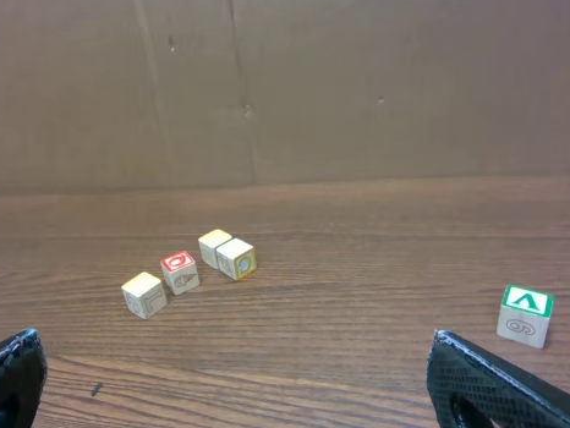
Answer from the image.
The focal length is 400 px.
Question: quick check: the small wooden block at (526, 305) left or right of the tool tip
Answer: Right

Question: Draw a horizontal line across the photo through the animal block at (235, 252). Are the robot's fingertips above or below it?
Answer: Below

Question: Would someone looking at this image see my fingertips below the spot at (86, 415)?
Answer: No

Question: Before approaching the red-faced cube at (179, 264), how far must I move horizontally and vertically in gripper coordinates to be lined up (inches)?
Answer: 2.3 inches left, 6.2 inches down

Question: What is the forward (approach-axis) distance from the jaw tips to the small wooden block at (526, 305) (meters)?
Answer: 0.168 meters

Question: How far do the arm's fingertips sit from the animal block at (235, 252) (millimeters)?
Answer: 330 millimeters

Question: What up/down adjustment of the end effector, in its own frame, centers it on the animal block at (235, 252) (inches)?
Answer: 5.9 inches down

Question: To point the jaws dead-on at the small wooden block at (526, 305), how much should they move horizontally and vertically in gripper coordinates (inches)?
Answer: 8.6 inches right, 4.7 inches down

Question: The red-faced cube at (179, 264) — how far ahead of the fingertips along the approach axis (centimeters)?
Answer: 28.3 centimeters

